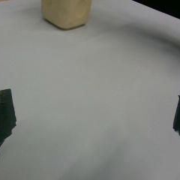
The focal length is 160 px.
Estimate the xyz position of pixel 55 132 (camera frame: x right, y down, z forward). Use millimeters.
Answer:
(-36, 44, 167)

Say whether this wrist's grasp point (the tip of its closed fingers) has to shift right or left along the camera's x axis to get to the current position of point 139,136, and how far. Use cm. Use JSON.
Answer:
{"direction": "right", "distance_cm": 5.3}

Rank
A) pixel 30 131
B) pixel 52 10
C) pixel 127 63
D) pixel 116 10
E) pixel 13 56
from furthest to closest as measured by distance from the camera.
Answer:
pixel 116 10, pixel 52 10, pixel 127 63, pixel 13 56, pixel 30 131

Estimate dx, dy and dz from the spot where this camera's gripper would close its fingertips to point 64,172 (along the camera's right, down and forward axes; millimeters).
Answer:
(-24, 65, 28)

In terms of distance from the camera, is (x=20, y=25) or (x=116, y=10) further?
(x=116, y=10)

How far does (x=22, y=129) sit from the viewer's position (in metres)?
0.160

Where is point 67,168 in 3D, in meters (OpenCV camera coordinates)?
(-0.020, 0.070, 0.144)

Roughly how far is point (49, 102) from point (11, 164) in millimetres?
78

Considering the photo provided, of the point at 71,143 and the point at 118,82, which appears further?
the point at 118,82

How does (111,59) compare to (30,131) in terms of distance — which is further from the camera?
(111,59)

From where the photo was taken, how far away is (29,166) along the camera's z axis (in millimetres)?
138

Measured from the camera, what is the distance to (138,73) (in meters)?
0.271

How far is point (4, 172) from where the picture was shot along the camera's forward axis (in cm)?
13.0

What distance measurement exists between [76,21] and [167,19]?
318 millimetres

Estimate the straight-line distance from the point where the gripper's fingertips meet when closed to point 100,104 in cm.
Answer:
9.4

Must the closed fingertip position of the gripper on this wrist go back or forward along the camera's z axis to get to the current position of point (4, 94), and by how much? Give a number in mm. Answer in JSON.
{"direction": "back", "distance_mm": 42}

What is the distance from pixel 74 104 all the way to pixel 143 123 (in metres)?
0.086

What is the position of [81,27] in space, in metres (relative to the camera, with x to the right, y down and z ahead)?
(-0.019, -0.136, 0.354)

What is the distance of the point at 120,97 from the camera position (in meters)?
0.223

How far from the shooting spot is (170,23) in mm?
482

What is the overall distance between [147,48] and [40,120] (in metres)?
0.269

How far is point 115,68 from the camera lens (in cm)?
26.8

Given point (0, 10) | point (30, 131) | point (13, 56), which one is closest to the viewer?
point (30, 131)

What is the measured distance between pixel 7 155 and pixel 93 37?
26.3 cm

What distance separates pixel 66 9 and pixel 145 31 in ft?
0.684

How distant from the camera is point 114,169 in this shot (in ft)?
0.502

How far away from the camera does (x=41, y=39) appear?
288mm
